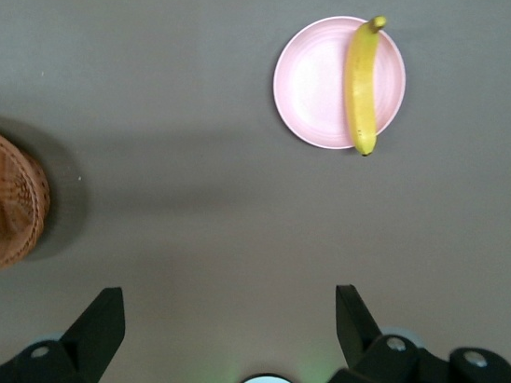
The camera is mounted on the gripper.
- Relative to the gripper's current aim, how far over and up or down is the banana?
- right by 16.5cm, up by 14.1cm
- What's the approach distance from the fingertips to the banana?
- about 37.4cm
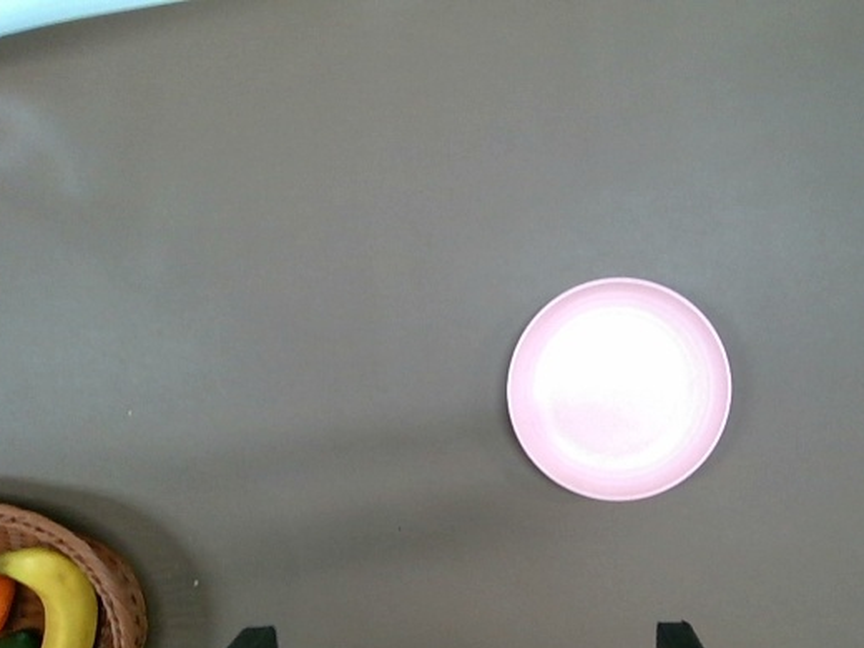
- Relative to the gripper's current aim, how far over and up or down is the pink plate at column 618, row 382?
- right by 11.4cm, up by 2.7cm
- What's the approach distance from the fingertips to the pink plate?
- about 43.0cm
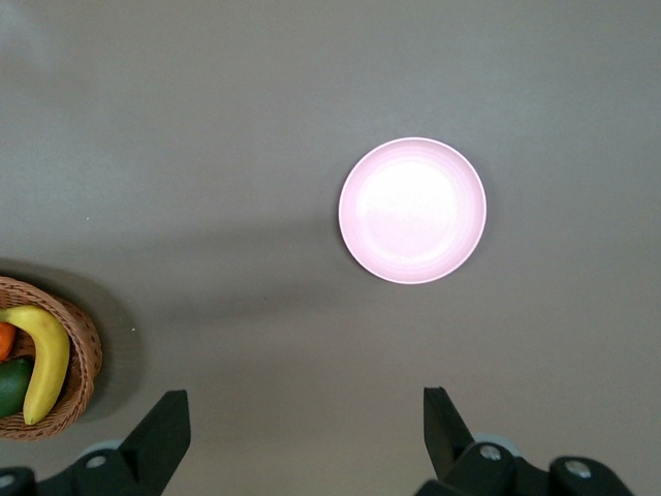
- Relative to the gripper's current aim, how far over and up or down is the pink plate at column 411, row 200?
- right by 12.3cm, up by 8.1cm
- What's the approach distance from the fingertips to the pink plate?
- about 40.1cm
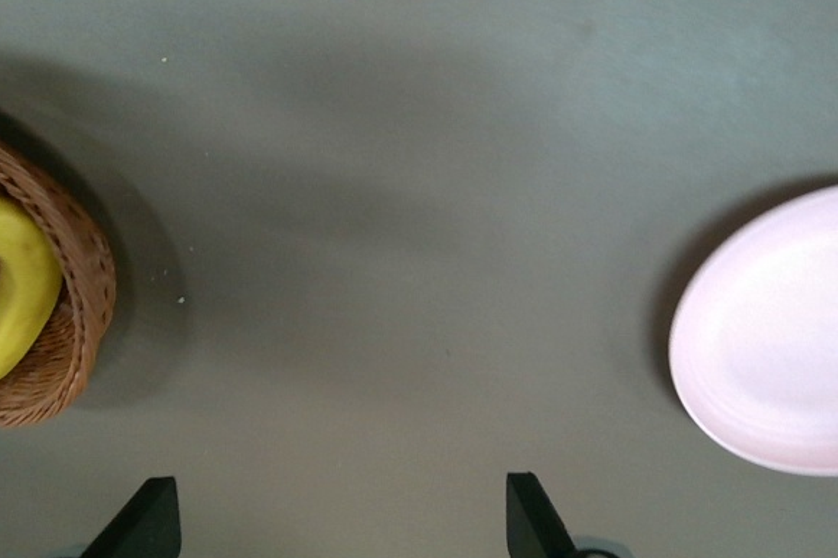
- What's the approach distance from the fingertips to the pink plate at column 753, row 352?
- about 20.3cm
